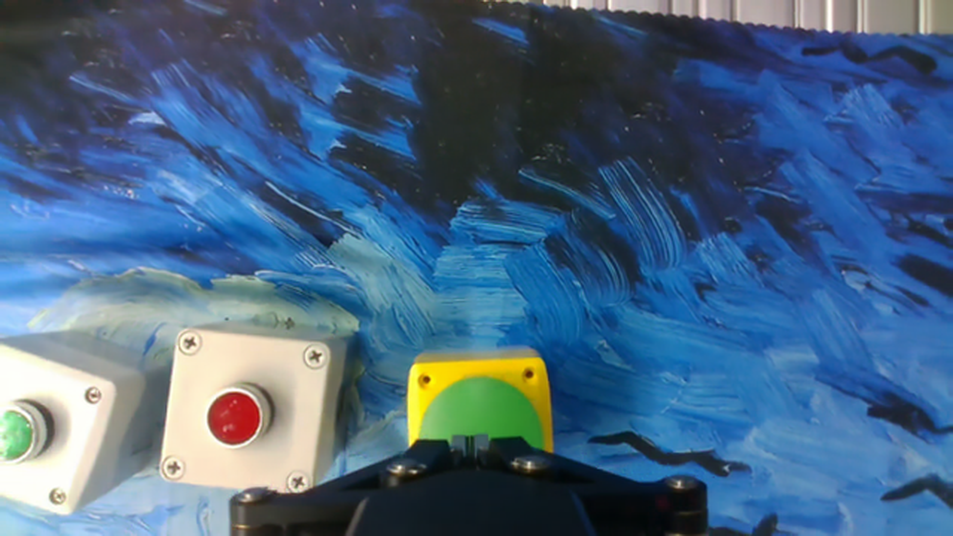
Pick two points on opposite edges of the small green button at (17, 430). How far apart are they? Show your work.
True span ≈ 2.2 cm
Edges: (17, 411), (17, 459)
Span in pixels = 459 - 411 = 48 px
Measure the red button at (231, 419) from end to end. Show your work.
True span ≈ 2.8 cm
Edges: (210, 430), (266, 402)
Span in pixels = √((266 - 210)² + (430 - 402)²) = 63 px
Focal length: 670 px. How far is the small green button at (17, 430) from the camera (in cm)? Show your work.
Depth = focal length · true span / span in pixels = 670 · 2.2 / 48 = 30.7 cm
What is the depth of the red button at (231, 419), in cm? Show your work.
Depth = focal length · true span / span in pixels = 670 · 2.8 / 63 = 29.8 cm
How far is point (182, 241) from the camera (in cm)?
40.2
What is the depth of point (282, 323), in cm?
40.4
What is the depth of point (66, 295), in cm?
40.0
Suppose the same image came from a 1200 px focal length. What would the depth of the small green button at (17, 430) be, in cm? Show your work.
Depth = focal length · true span / span in pixels = 1200 · 2.2 / 48 = 55.0 cm
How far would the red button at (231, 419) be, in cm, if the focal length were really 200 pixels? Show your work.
Depth = focal length · true span / span in pixels = 200 · 2.8 / 63 = 8.9 cm
